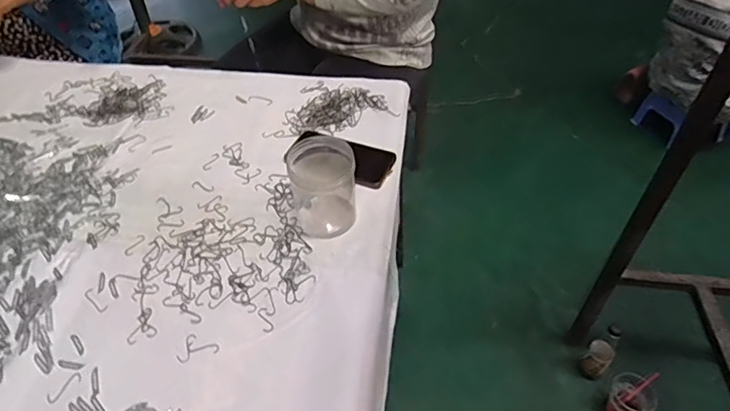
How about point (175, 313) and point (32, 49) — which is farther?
point (32, 49)

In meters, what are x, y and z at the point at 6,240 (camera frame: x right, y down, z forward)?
(-0.517, 0.050, 0.693)

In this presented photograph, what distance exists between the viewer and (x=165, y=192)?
29.71 inches

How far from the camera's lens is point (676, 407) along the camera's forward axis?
48.76 inches

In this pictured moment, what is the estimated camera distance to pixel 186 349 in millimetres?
584

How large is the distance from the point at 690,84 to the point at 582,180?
464 mm

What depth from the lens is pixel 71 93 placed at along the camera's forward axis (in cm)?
93.7

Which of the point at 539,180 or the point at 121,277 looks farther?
the point at 539,180

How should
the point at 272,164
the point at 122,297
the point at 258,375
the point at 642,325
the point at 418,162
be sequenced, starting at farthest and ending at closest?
the point at 418,162, the point at 642,325, the point at 272,164, the point at 122,297, the point at 258,375

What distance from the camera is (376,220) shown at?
0.717 meters

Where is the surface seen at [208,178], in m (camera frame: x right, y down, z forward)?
(-0.249, -0.043, 0.774)

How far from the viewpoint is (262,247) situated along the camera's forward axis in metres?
0.681

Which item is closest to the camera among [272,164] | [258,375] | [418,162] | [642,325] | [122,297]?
[258,375]

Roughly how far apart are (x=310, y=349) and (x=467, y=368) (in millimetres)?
872

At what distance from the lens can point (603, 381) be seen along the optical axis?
1309mm

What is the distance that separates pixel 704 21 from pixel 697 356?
1.007m

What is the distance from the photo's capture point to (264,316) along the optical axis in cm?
61.2

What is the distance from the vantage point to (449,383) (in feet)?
4.353

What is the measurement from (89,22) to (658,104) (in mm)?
1911

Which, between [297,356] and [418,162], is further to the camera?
[418,162]

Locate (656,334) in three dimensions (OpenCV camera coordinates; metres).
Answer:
(0.750, 0.329, 1.360)

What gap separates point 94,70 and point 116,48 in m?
0.400

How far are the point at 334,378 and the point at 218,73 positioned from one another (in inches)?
26.37
